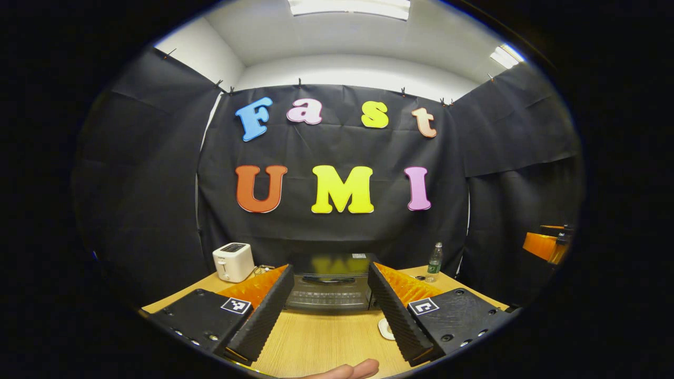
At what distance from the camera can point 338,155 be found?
886 mm

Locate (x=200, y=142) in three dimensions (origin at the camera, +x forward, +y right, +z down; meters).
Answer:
(0.717, -0.801, -0.340)

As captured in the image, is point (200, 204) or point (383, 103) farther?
point (383, 103)

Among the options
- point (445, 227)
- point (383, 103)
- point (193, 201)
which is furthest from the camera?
point (383, 103)

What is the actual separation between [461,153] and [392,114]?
0.552 meters

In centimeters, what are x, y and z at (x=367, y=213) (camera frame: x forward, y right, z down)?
(84.1, 16.5, 11.7)

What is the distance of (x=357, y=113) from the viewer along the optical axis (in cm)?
92.5

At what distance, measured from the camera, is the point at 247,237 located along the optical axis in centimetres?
77.4

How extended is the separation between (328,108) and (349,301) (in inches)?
42.56

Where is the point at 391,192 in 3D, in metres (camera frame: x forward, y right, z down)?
(0.864, 0.302, -0.002)

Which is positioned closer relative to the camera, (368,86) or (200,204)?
(200,204)

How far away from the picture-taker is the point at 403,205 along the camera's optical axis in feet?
2.811

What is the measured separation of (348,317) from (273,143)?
95.4 centimetres

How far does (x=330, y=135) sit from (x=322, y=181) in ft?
1.012

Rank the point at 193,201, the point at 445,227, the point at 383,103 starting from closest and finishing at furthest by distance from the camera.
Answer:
the point at 193,201, the point at 445,227, the point at 383,103

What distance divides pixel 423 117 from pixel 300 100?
826mm

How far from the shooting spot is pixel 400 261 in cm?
82.3

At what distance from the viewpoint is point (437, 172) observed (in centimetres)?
88.2

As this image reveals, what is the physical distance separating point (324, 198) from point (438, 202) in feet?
2.214

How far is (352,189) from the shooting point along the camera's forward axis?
857mm

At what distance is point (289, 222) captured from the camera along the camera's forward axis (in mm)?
804

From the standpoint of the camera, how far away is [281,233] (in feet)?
2.603

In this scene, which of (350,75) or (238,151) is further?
(350,75)
